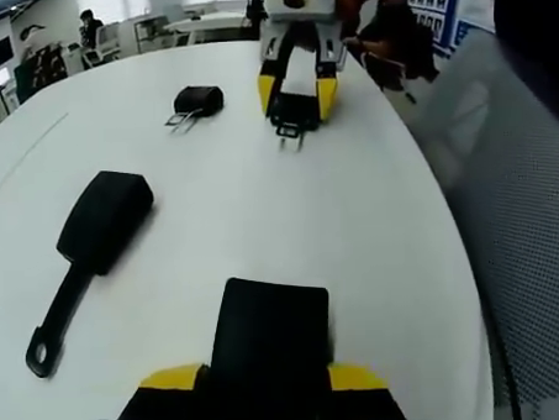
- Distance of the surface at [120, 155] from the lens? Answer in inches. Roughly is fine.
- 9 inches.
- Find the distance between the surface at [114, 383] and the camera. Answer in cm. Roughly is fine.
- 10 centimeters.
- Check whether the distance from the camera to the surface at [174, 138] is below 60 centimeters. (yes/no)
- Yes.
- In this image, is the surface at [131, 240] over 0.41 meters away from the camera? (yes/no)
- No.
